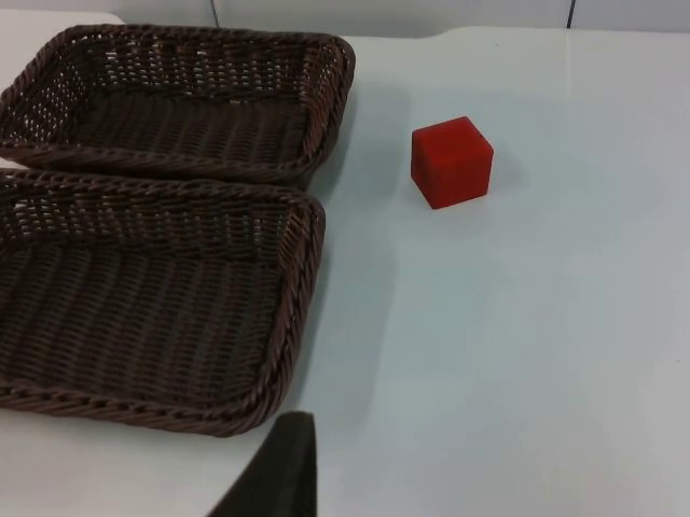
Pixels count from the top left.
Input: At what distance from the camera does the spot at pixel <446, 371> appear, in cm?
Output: 44.1 cm
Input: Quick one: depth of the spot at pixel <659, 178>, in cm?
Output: 54.7 cm
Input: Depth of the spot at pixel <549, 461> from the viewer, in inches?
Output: 15.6 in
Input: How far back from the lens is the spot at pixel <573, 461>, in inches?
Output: 15.5 in
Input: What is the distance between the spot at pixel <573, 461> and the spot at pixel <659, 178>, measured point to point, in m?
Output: 0.275 m
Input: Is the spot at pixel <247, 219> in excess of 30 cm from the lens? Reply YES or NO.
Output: YES
